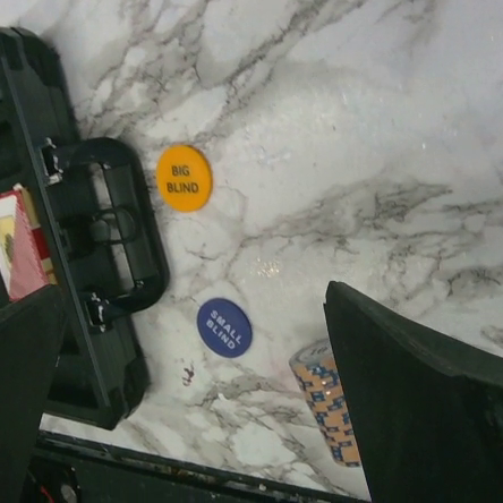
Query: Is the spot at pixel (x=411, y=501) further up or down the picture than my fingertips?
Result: In the picture, the spot at pixel (x=411, y=501) appears further down.
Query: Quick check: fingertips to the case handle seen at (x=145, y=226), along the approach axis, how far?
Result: 14.4 centimeters in the pointing direction.
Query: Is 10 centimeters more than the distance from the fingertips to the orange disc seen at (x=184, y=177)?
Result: no
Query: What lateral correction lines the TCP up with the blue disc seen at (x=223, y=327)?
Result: Just about 1.5 centimeters right.
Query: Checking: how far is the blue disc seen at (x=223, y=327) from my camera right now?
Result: Roughly 33.8 centimeters.
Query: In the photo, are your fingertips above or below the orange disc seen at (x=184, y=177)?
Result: In the photo, the fingertips are below the orange disc seen at (x=184, y=177).
